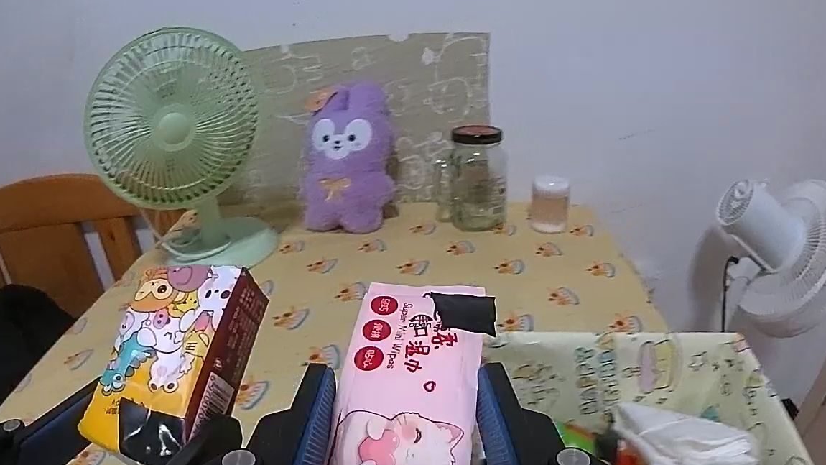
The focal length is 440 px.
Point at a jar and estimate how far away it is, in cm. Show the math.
Pixel: (473, 177)
Edges: (470, 125), (473, 231)
Apparent span = sqrt((473 - 470)**2 + (231 - 125)**2) = 106 px
Actual span ~ 15.0 cm
Depth = focal length * actual span / apparent span = 440 * 15.0 / 106 = 62.3 cm
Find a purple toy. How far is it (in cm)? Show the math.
Pixel: (345, 190)
Edges: (305, 154), (387, 159)
Apparent span = sqrt((387 - 305)**2 + (159 - 154)**2) = 82 px
Actual span ~ 12.3 cm
Depth = focal length * actual span / apparent span = 440 * 12.3 / 82 = 66.0 cm
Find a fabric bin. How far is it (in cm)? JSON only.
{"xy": [565, 374], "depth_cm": 26.0}
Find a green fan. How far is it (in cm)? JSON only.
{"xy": [170, 112], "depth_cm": 41.1}
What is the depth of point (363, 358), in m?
0.127
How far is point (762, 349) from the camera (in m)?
0.855
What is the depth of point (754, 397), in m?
0.198
